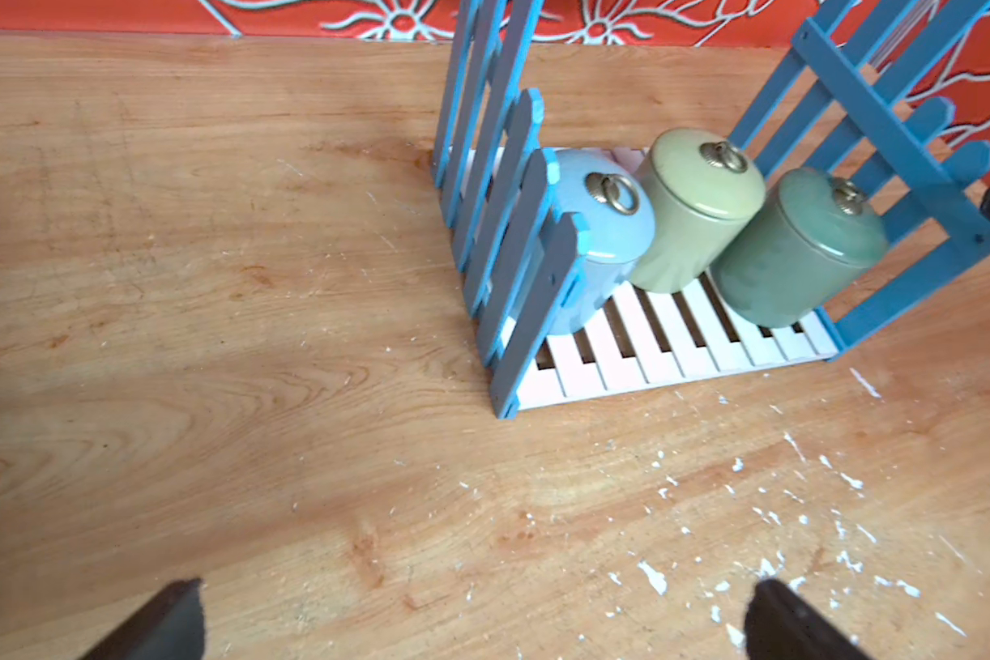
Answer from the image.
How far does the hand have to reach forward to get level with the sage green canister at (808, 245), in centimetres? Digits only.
27.1

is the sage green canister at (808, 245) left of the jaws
No.

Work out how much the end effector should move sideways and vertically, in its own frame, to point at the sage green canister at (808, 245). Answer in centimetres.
22.3 to the right, 4.6 down

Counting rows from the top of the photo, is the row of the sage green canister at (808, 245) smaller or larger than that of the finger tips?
Smaller.

